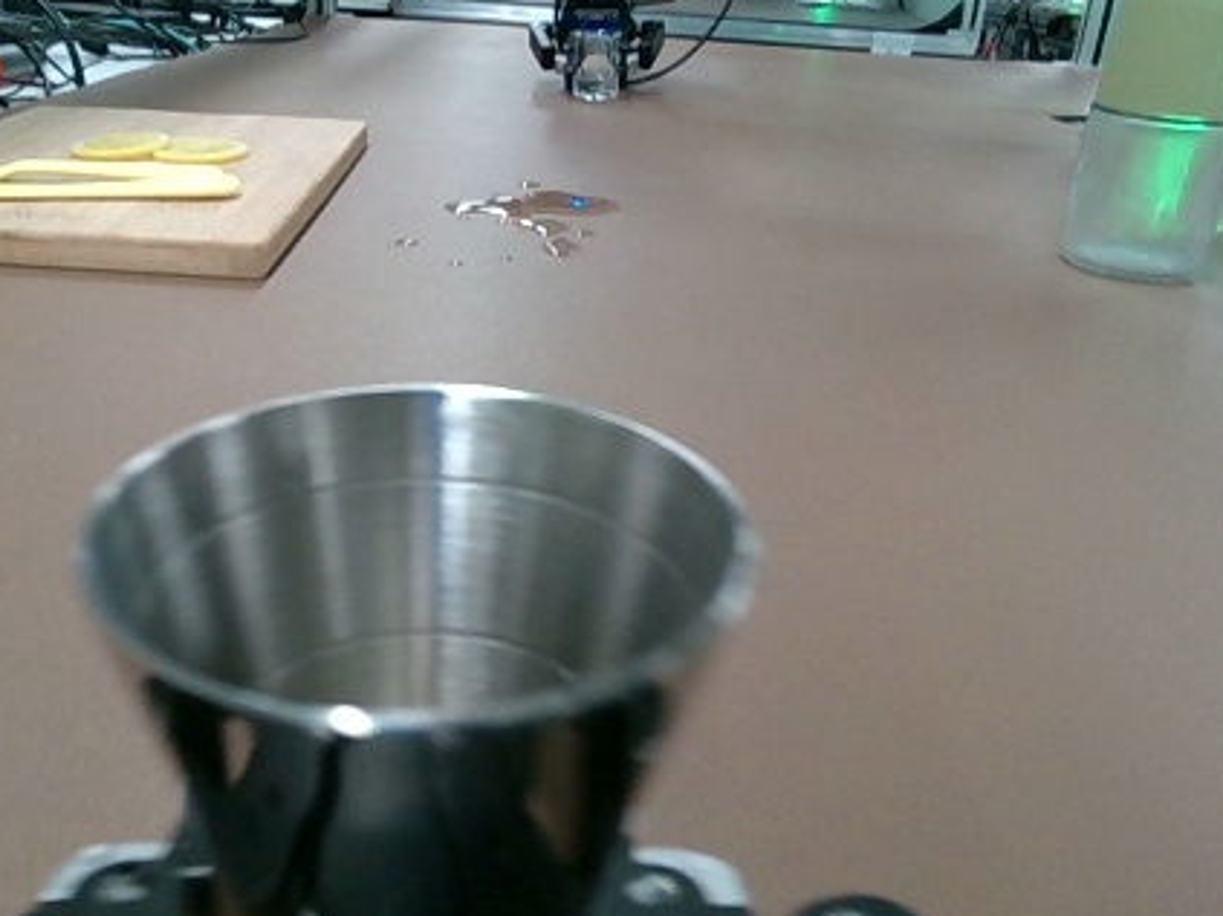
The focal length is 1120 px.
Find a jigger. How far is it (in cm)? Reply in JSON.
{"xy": [409, 616], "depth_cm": 10.7}
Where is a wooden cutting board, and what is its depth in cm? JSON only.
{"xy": [299, 157], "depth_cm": 66.9}
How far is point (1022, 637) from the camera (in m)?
0.274
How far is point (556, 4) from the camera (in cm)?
111.1
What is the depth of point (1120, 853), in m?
0.209
